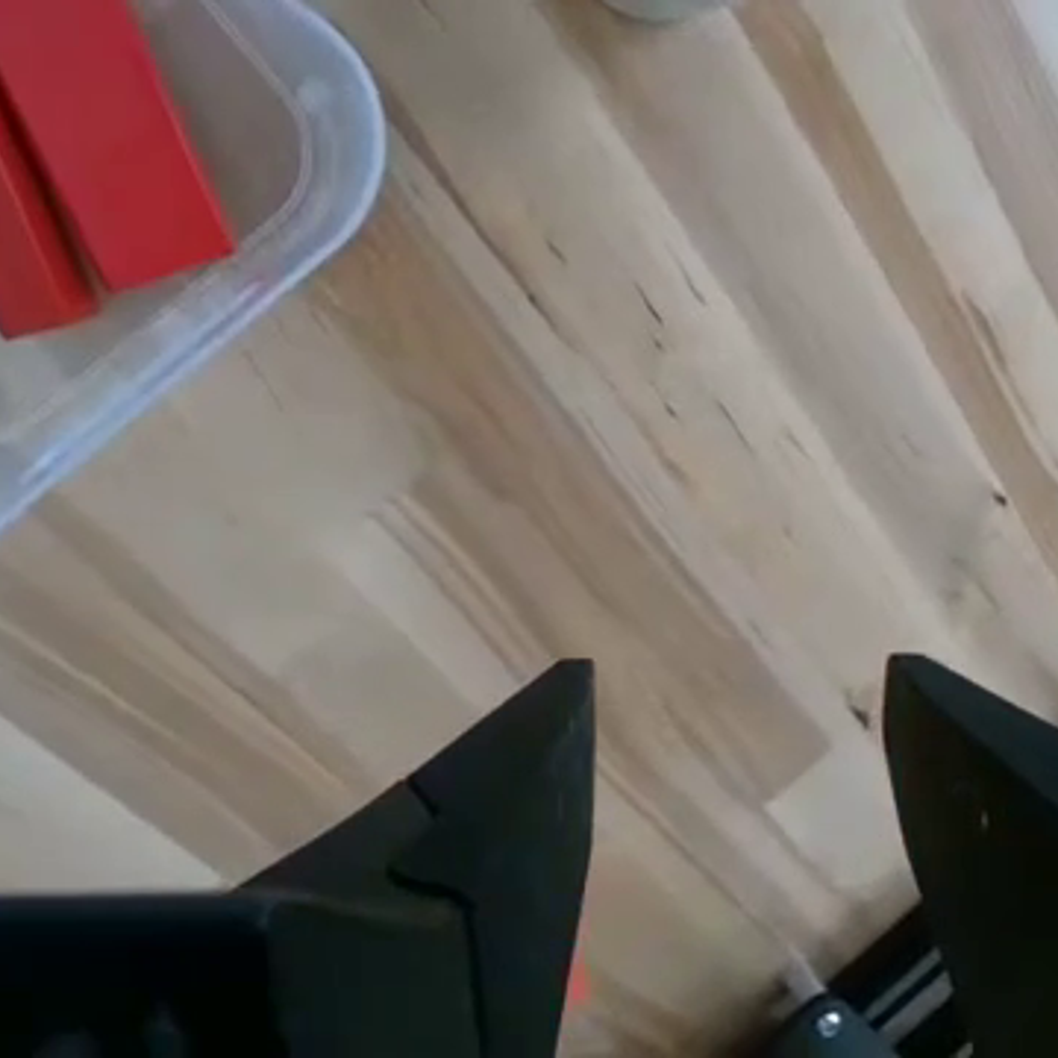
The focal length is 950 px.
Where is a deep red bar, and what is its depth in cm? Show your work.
Pixel: (136, 248)
Endpoints: (36, 156), (163, 95)
Size in pixels = √((163 - 36)² + (156 - 95)²) = 141 px
True size ≈ 2.9 cm
Depth = focal length × true size / size in pixels = 950 × 2.9 / 141 = 19.5 cm
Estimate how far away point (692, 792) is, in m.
0.32
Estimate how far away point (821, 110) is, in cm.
26.7
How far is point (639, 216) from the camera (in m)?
0.26
